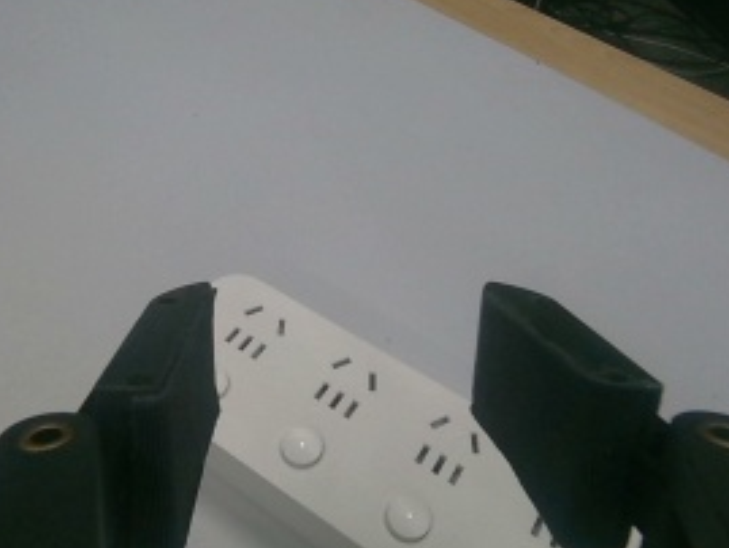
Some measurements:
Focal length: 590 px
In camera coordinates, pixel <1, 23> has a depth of 0.404 m.
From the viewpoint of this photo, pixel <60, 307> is 0.260 m away.
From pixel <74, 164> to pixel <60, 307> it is 0.102 m.
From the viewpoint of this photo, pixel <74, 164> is 0.320 m away.
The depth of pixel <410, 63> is 0.420 m.
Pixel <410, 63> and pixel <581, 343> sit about 0.371 m from each other.
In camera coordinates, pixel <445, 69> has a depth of 0.421 m.
